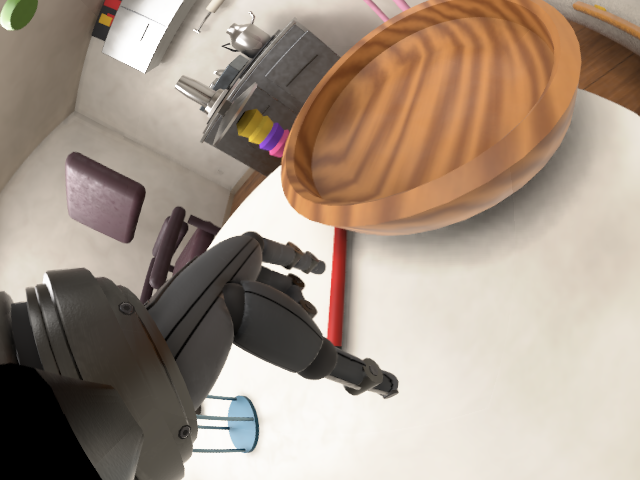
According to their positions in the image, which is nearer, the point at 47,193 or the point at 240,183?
the point at 47,193

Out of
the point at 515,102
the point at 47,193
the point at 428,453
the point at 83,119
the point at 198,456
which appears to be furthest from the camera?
the point at 83,119

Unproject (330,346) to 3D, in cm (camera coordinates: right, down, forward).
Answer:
(0.4, 4.2, 9.1)

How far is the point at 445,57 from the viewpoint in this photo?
249 mm

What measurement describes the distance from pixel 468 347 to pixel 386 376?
9.3 centimetres

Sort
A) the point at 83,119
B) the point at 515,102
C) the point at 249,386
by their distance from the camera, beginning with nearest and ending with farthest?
the point at 515,102 < the point at 249,386 < the point at 83,119

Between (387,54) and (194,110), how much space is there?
9.871 feet

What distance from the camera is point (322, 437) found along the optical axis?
20.5cm

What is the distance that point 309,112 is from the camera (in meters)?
0.351

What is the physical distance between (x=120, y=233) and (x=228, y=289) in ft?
6.628

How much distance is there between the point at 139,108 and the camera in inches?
89.32

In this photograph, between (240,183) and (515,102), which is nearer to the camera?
(515,102)

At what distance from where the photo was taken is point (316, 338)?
0.279 feet

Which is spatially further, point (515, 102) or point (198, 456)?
point (198, 456)

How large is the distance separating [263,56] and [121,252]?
2333 millimetres

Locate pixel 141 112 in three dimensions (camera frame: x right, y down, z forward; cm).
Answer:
(-230.5, -164.7, 232.1)

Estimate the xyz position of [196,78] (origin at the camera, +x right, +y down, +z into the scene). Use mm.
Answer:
(-1405, -1837, 2159)

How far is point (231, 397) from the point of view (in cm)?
32.9

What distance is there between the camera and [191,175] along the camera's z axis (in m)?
3.186

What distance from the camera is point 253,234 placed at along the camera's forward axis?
0.397 feet

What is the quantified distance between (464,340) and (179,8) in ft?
9.060

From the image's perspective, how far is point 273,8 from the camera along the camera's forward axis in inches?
65.20

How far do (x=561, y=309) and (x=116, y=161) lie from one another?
3707 mm
